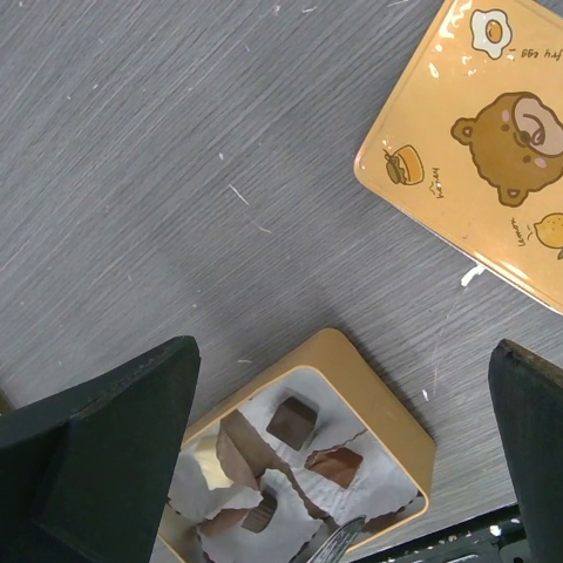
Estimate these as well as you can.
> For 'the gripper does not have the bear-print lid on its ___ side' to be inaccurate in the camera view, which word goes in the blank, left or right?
Right.
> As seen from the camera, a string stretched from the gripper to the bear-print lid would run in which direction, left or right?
Right.
